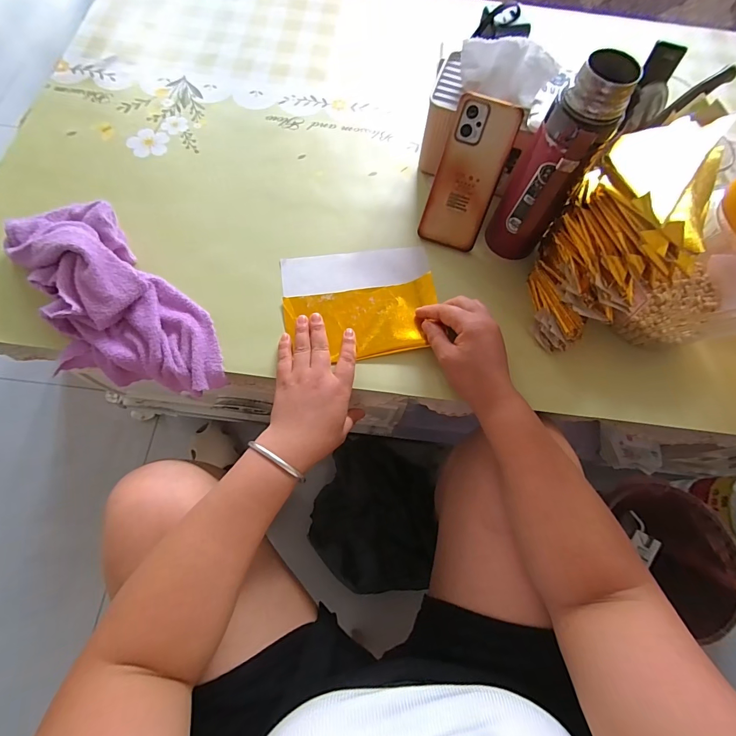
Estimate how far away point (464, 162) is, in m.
0.461
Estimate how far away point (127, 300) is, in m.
0.385
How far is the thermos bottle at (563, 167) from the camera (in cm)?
40.9
